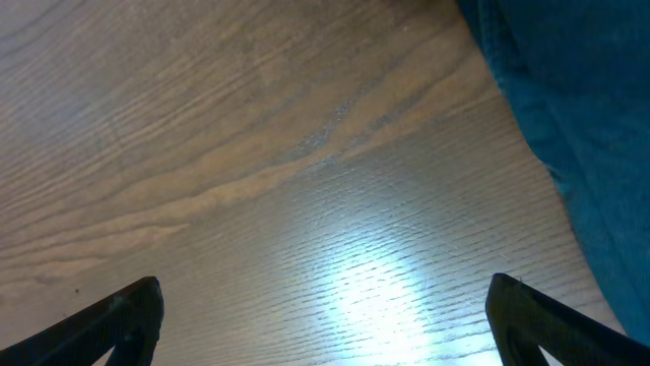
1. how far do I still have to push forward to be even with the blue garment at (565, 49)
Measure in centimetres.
~11.3 cm
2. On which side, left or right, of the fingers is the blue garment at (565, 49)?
right
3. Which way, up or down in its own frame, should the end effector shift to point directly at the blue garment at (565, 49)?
up
